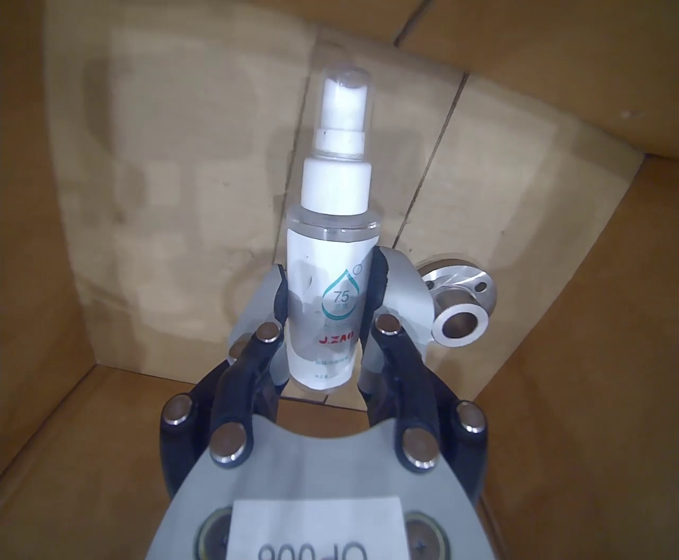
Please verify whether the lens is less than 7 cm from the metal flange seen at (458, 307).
Nope.
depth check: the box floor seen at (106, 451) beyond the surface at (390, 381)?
Yep.
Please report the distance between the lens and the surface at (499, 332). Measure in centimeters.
About 16.1 cm.
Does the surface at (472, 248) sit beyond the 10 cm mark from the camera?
Yep.
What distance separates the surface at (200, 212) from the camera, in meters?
About 0.127 m.
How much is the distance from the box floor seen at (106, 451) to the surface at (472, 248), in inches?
About 9.2 in.
